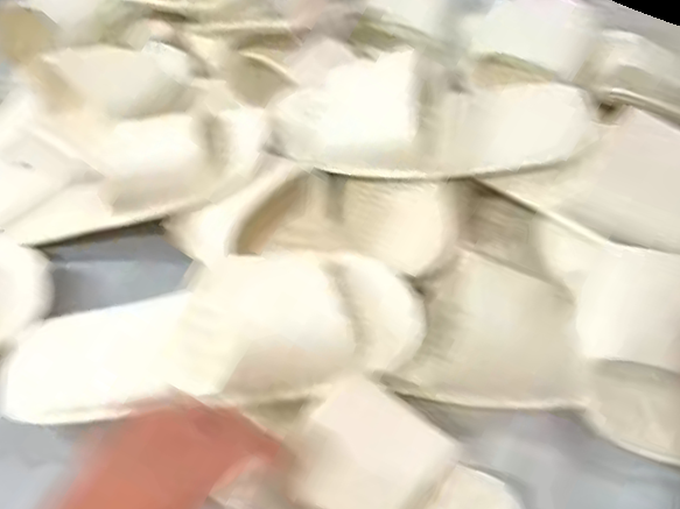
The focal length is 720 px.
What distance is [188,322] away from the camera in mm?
475

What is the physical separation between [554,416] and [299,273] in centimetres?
18.5

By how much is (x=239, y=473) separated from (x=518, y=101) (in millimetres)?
372

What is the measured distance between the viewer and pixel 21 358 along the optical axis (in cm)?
45.6

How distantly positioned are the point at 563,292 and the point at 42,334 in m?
0.347

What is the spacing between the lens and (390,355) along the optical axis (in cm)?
45.1

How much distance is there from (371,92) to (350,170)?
0.061 meters

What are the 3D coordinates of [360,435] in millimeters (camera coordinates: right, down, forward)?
(11, 93, 372)

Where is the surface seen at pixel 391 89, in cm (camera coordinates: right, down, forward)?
(3.8, -12.3, 53.8)

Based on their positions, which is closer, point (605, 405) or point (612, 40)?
point (605, 405)

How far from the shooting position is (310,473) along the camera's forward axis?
1.185 feet

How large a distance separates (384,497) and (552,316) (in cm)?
18.6

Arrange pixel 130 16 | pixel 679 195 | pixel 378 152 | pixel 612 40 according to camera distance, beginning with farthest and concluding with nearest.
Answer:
pixel 130 16 > pixel 612 40 > pixel 378 152 > pixel 679 195

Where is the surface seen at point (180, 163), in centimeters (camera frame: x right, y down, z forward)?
(-12.1, -6.9, 54.3)

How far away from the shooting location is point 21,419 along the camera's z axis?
1.386ft

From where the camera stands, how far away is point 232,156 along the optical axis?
53.8cm

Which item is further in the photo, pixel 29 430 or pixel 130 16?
pixel 130 16

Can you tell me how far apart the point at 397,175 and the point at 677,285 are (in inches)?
7.96

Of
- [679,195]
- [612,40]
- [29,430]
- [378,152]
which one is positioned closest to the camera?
[29,430]

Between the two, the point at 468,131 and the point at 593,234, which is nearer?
the point at 593,234

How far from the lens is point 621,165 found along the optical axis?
19.49 inches

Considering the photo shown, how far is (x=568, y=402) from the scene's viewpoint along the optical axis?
17.78 inches

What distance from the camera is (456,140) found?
0.544m
